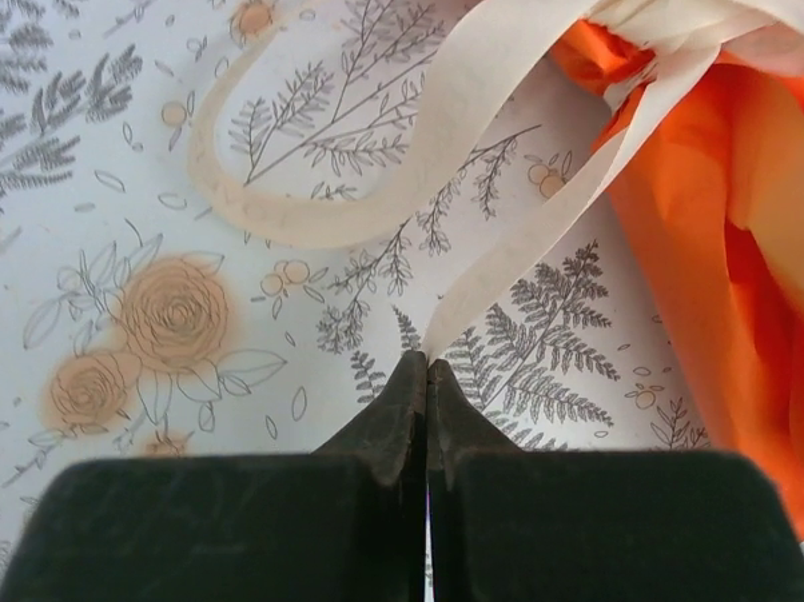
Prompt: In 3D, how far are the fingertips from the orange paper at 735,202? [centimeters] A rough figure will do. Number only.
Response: 9

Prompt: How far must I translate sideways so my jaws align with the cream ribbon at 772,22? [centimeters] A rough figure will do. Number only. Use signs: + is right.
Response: +9

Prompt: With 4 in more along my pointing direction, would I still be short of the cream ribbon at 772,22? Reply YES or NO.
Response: NO

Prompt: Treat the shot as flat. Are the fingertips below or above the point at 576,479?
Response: above

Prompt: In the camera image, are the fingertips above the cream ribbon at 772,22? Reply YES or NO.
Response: NO

